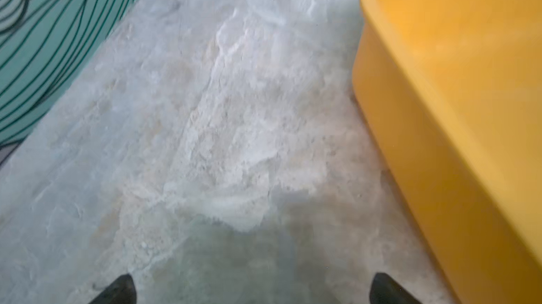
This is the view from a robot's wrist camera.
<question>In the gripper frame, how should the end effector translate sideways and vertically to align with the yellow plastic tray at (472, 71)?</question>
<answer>18.0 cm to the right, then 5.4 cm up</answer>
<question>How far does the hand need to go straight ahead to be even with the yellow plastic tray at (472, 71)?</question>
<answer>13.5 cm</answer>
